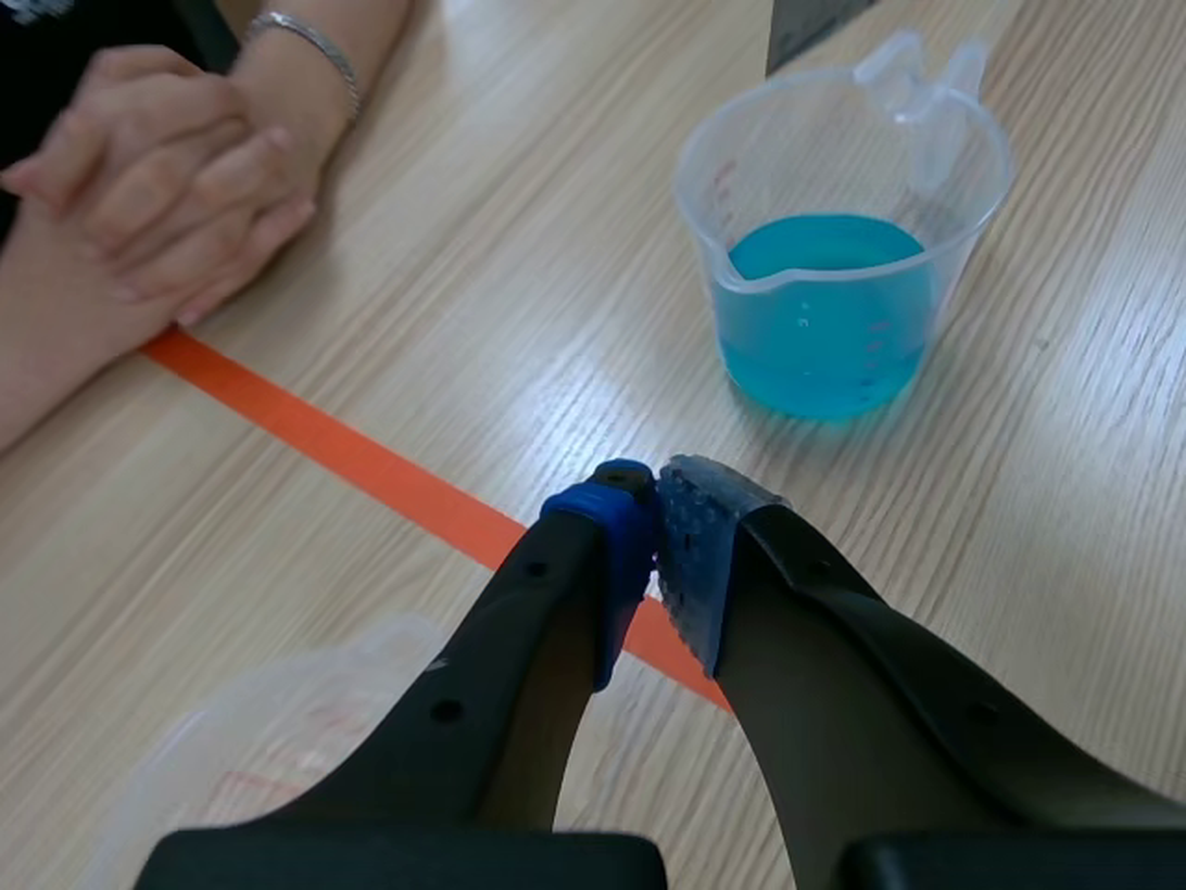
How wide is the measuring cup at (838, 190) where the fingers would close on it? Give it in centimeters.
approximately 8.4 cm
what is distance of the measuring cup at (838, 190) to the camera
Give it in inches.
approximately 10.5 in
